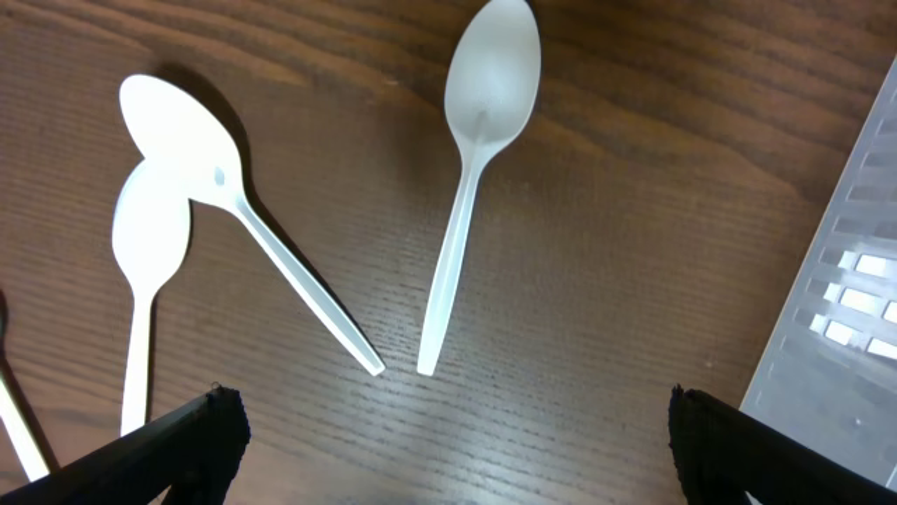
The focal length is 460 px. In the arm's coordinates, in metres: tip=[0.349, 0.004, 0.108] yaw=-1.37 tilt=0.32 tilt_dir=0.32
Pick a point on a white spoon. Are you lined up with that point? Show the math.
White spoon: at (150, 225)
Where the gripper would land: (461, 291)
Offset right in the image ≈ -0.148 m
Offset up in the image ≈ 0.030 m
Image right, in the arm's axes = (cos(yaw), sin(yaw)) = (cos(-1.37), sin(-1.37)) = (0.199, -0.980)
Image up, in the arm's axes = (-sin(yaw), cos(yaw)) = (0.980, 0.199)
Move = offset right × image right + offset up × image up = -0.148 × (0.199, -0.980) + 0.030 × (0.980, 0.199) = (0.000, 0.151) m
Goal = tip + move = (0.349, 0.004) + (0.000, 0.151) = (0.349, 0.155) m
Length of the move = √(0.000² + 0.151²) = 0.151 m
Lined up (within 0.02 m)? 0.151 ≥ 0.02, so no
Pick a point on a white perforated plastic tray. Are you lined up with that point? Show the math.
White perforated plastic tray: at (820, 394)
Where the gripper would land: (461, 291)
Offset right in the image ≈ 0.141 m
Offset up in the image ≈ -0.031 m
Image right, in the arm's axes = (cos(yaw), sin(yaw)) = (cos(-1.37), sin(-1.37)) = (0.199, -0.980)
Image up, in the arm's axes = (-sin(yaw), cos(yaw)) = (0.980, 0.199)
Move = offset right × image right + offset up × image up = 0.141 × (0.199, -0.980) + (-0.031) × (0.980, 0.199) = (-0.002, -0.144) m
Goal = tip + move = (0.349, 0.004) + (-0.002, -0.144) = (0.347, -0.140) m
Length of the move = √((-0.002)² + (-0.144)²) = 0.144 m
Lined up (within 0.02 m)? 0.144 ≥ 0.02, so no
